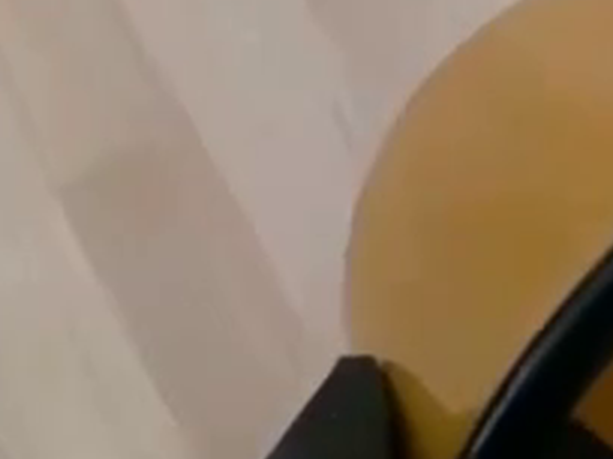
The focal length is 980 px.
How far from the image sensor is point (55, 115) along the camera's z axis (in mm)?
291

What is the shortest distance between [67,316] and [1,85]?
7.5 centimetres

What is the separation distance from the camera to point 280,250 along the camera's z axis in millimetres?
269

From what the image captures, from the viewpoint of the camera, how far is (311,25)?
0.896 feet

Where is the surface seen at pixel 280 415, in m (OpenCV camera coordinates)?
(-0.007, 0.051, 0.264)

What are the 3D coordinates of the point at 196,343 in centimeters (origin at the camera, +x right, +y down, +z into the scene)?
(-3.1, 3.2, 27.2)

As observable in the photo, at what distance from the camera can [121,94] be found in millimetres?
286

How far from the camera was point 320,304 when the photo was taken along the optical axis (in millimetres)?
265

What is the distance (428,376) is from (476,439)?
1.5 centimetres

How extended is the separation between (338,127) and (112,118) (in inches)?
2.69

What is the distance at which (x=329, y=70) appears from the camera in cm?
27.0

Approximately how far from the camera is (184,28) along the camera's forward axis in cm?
28.3

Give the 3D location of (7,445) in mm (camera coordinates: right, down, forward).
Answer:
(-88, 64, 285)

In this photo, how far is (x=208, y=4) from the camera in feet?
0.924

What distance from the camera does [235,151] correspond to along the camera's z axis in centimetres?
27.5
